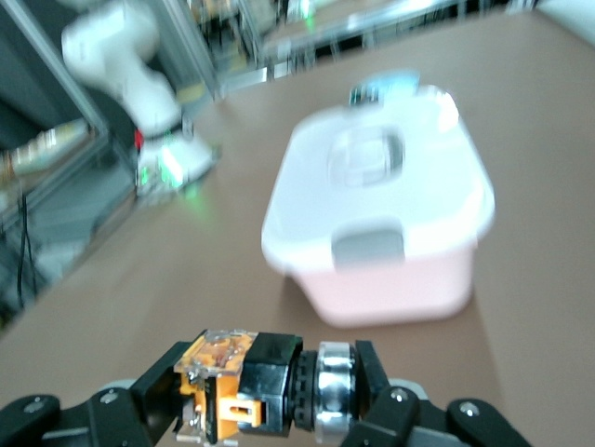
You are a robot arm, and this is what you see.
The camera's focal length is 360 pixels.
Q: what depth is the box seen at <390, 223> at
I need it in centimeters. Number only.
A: 35.0
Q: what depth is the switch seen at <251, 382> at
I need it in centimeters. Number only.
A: 12.5
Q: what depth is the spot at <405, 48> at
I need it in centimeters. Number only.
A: 122.8
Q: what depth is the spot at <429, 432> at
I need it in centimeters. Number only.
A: 10.2
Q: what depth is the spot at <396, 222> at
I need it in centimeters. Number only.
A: 34.9
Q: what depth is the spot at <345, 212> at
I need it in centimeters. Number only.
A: 38.7
